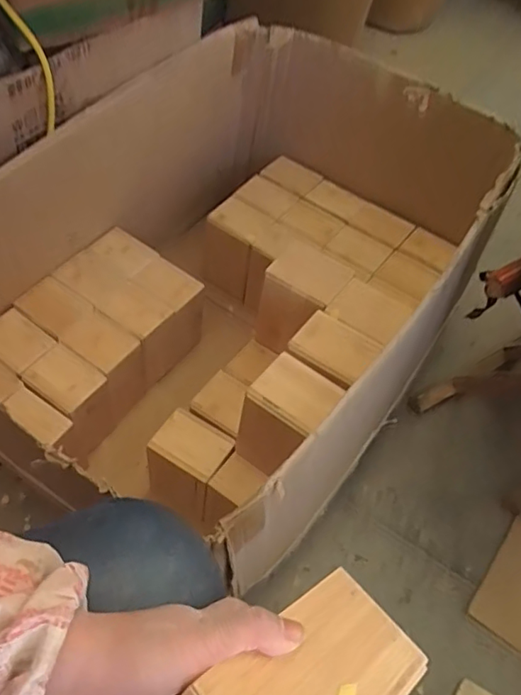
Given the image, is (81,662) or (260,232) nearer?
(81,662)

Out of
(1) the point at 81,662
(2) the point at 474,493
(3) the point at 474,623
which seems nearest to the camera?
(1) the point at 81,662

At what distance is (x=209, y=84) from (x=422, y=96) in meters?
0.354

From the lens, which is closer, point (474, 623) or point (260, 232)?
point (474, 623)

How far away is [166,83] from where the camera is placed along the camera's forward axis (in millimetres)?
975

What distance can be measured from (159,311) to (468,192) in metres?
0.600

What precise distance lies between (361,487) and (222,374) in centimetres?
30.9

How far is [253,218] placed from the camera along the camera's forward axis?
3.518ft

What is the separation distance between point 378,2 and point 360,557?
5.239 ft

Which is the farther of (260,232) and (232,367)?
(260,232)

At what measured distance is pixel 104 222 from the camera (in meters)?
0.985

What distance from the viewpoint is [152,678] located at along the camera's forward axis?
25.8cm

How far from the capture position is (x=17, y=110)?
2.615ft

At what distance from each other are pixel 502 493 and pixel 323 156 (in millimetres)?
750

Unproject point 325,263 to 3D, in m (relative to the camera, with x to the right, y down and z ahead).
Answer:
(0.086, -0.110, 0.809)

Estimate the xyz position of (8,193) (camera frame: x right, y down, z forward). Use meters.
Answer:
(-0.341, -0.204, 0.777)

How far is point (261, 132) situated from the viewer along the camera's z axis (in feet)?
3.909

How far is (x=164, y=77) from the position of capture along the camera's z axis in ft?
3.161

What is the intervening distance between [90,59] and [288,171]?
1.595 feet

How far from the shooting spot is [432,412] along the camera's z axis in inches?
41.13

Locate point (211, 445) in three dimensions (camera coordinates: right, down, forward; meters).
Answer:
(-0.069, 0.138, 0.769)

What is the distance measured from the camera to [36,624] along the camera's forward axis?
9.58 inches

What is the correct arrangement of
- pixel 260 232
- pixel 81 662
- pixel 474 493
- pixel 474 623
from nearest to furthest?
pixel 81 662
pixel 474 623
pixel 474 493
pixel 260 232
